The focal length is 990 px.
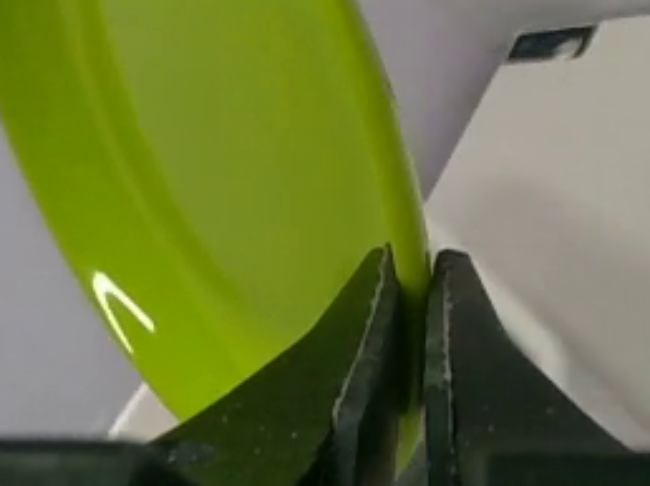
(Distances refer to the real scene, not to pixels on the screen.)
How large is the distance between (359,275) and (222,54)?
76 millimetres

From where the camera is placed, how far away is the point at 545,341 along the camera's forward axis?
24.48 inches

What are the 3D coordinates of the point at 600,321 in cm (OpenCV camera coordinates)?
(17.6, 5.0, 61.7)

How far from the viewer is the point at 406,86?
0.89 metres

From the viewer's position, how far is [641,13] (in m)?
0.74

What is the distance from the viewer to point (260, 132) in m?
0.19

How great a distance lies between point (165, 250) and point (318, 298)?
59 mm

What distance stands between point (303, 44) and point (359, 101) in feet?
0.13

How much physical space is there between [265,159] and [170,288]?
6.3cm

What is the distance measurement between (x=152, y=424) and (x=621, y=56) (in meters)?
0.43

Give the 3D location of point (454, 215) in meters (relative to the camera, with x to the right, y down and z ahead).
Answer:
(0.109, -0.023, 0.818)

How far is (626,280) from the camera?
0.61 metres

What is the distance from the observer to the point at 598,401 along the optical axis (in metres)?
0.58

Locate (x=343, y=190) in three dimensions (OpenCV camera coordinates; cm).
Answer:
(0.4, -0.9, 17.4)

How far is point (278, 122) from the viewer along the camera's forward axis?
0.18 metres

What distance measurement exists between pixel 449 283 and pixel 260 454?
5.4 centimetres

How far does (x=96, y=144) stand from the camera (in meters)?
0.24

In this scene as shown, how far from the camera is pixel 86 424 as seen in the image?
798mm
